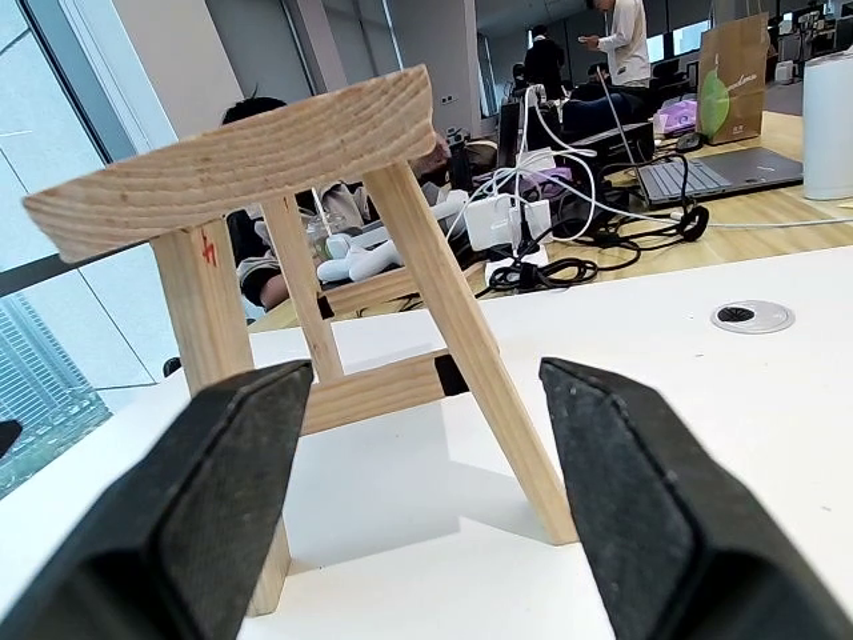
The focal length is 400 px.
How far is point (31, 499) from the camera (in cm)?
41.8
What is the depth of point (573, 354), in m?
0.374
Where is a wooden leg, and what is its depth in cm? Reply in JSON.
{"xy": [392, 187], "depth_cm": 17.4}
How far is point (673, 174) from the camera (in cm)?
81.7
